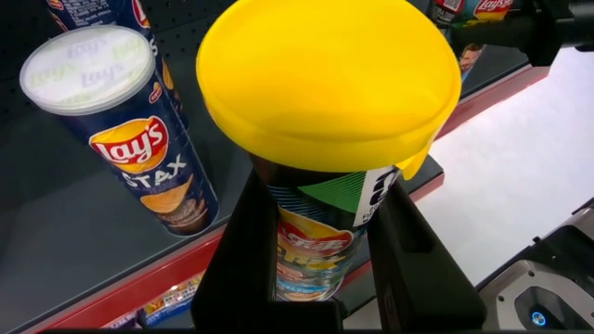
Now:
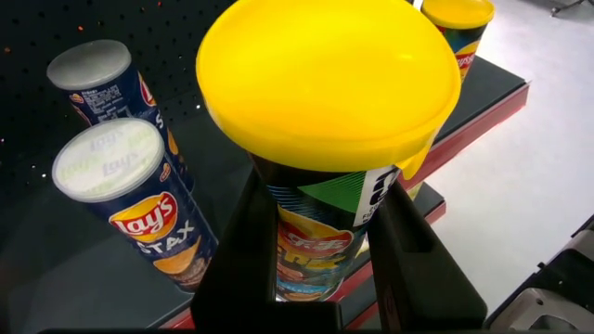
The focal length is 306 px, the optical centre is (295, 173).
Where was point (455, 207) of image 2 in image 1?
[450, 180]
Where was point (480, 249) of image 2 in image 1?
[469, 223]
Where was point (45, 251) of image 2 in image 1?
[27, 182]
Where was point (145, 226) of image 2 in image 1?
[130, 154]
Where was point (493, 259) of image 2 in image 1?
[480, 233]
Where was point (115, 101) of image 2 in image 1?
[102, 13]
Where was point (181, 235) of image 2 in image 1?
[171, 170]
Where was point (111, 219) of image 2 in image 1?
[92, 140]
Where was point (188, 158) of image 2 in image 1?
[184, 97]
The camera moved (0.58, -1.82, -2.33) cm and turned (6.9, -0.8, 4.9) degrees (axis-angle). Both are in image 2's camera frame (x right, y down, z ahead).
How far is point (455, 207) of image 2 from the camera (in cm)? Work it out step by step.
Match in image 1: (450, 180)
Lens distortion: small
Without the rotation = (450, 180) rotated by (-6.9, 0.8, -4.9) degrees = (458, 204)
Shift in x = 458 - 455 = 3 px, too small to triangulate
Estimated depth ≈ 145.4 cm
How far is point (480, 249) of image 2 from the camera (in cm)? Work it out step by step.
Match in image 1: (469, 223)
Lens distortion: small
Without the rotation = (469, 223) rotated by (-6.9, 0.8, -4.9) degrees = (484, 246)
Shift in x = 484 - 480 = 4 px, too small to triangulate
Estimated depth ≈ 136.0 cm
